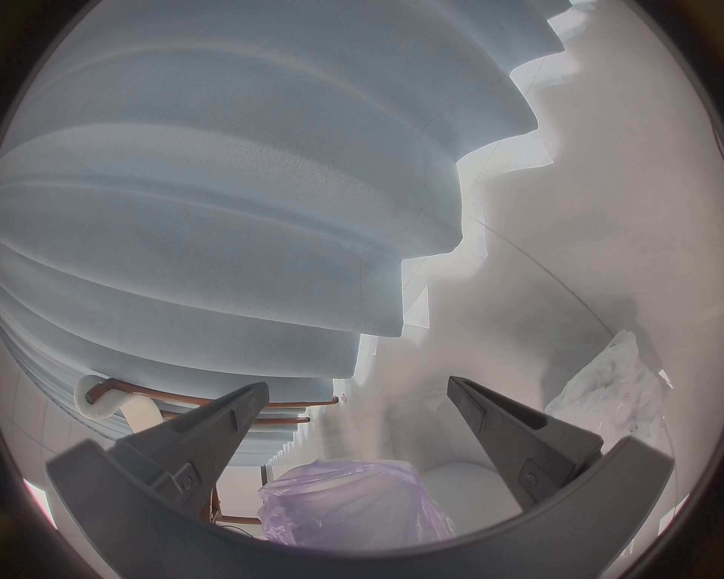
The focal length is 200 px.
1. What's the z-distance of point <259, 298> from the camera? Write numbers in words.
nine inches
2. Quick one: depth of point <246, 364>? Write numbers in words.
thirteen inches
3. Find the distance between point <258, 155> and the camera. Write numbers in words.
five inches
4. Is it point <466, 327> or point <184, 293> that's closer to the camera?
point <184, 293>
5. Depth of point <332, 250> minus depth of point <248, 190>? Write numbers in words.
four inches
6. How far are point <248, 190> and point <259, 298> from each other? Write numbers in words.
five inches
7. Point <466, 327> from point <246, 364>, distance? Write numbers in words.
sixteen inches
